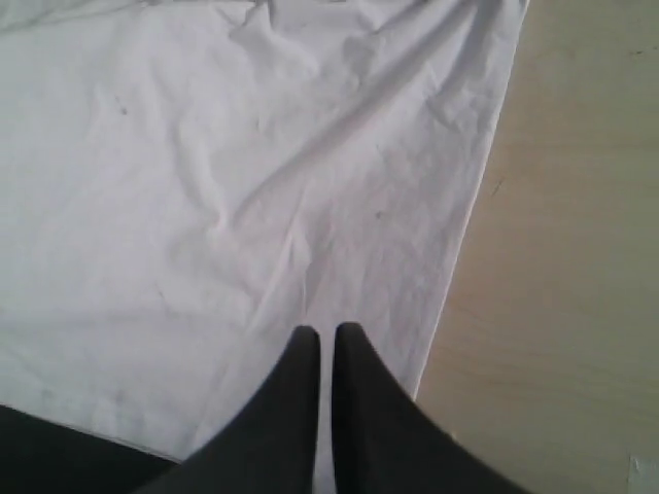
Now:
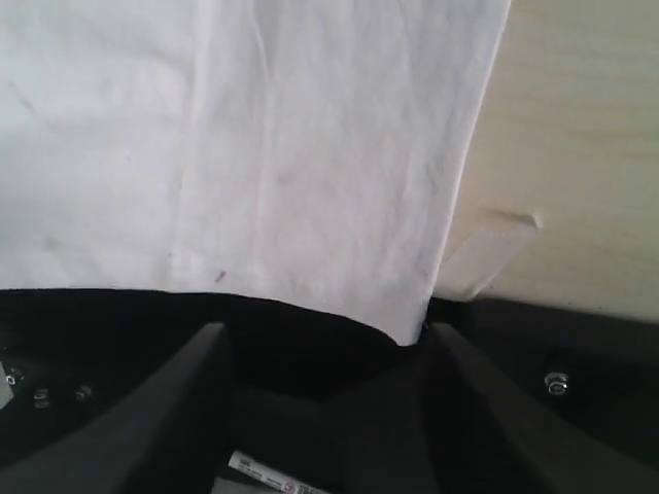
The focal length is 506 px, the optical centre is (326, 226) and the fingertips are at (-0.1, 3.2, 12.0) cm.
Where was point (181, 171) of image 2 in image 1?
[228, 363]
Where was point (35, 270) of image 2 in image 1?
[98, 415]
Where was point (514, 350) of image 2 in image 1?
out of view
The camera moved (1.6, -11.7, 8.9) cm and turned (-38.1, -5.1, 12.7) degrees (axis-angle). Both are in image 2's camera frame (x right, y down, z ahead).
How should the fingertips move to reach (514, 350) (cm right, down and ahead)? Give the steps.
Same point in image 1: out of view, so can't triangulate
Estimated depth: about 20.7 cm
Right of the camera = (x - centre x) * depth / focal length = (514 - 326) * 20.7 / 506 = 7.7 cm
Down from the camera = (y - centre y) * depth / focal length = (350 - 226) * 20.7 / 506 = 5.1 cm
From the fingertips = (right, down, depth) - fingertips = (7.7, 5.1, 20.7) - (-0.1, 3.2, 12.0) = (7.8, 1.9, 8.7) cm
Between the fingers? no
